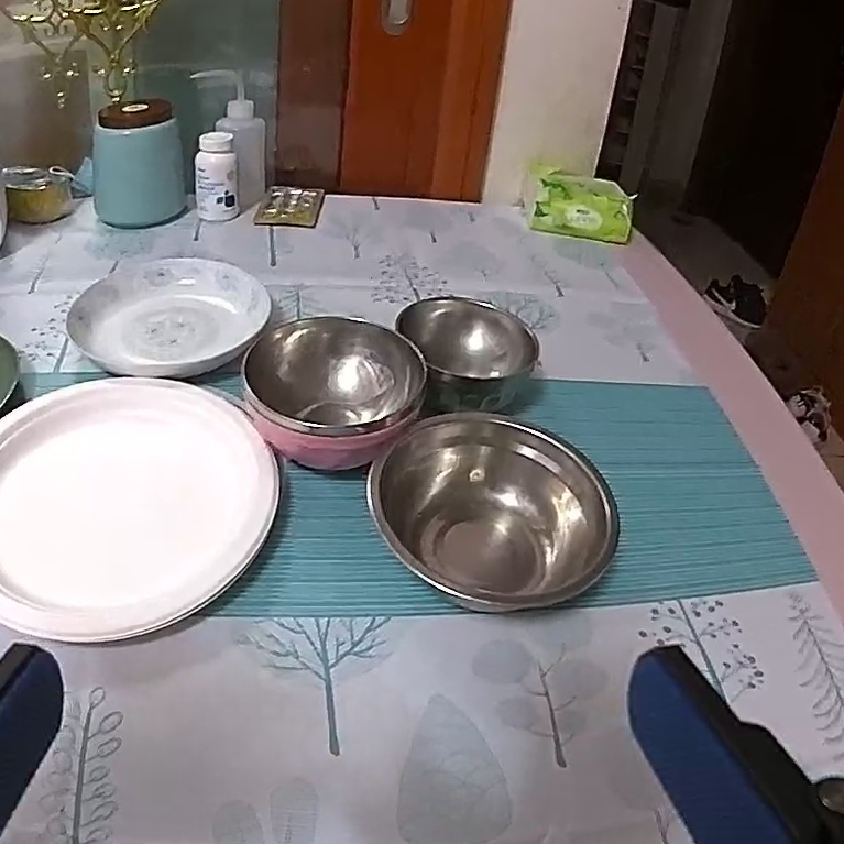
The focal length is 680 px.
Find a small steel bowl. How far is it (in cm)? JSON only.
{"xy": [466, 343], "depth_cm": 52.2}
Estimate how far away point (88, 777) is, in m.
0.294
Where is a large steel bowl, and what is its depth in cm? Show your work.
Position in the image: (493, 508)
Edges: (382, 453), (606, 572)
Apparent span = √((606 - 382)² + (572 - 453)²) = 254 px
True span ≈ 15.0 cm
Depth = focal length · true span / apparent span = 680 · 15.0 / 254 = 40.2 cm
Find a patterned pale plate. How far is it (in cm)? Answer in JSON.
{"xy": [167, 316], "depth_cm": 58.0}
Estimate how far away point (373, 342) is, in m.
0.472
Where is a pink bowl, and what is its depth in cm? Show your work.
Position in the image: (332, 394)
Edges: (243, 393), (425, 393)
Apparent span = 425 - 243 = 182 px
True span ≈ 11.7 cm
Depth = focal length · true span / apparent span = 680 · 11.7 / 182 = 43.7 cm
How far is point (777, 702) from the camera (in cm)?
33.8
